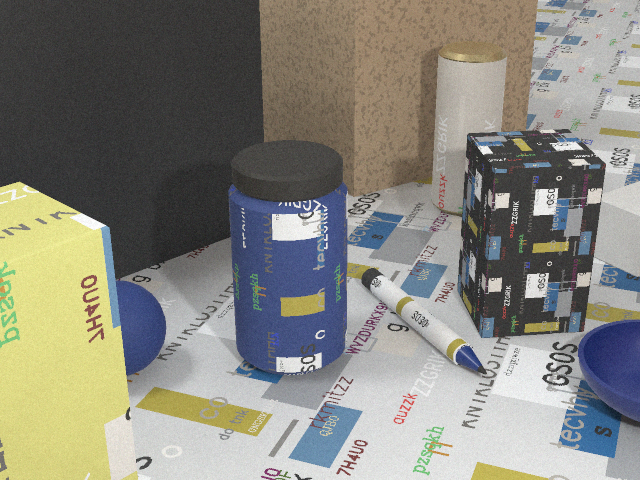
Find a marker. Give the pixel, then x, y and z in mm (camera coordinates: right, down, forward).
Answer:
[422,320], at (65, 51, 590)

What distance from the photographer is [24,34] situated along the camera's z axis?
56.4 cm

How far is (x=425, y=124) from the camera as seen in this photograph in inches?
32.26

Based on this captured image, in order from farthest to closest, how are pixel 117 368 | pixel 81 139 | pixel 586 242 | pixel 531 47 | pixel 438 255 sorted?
pixel 531 47
pixel 438 255
pixel 81 139
pixel 586 242
pixel 117 368

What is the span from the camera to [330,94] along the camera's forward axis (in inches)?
31.36

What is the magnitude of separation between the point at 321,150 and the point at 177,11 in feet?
0.563

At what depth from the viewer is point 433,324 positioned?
0.583 meters

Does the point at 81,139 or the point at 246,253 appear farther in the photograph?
the point at 81,139

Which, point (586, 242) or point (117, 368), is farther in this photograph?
point (586, 242)

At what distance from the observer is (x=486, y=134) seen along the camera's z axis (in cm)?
59.7

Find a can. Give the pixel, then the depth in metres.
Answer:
[464,112], 0.725 metres

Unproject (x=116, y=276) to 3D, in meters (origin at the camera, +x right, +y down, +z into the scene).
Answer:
(-0.146, 0.026, 0.669)

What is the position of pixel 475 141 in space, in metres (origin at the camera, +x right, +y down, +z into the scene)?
(0.098, -0.062, 0.585)

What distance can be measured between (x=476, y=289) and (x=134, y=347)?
21.9cm

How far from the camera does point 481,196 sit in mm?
575

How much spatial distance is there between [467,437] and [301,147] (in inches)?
7.41

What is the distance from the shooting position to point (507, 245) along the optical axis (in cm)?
56.7

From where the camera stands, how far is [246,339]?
21.80 inches

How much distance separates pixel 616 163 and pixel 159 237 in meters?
0.444
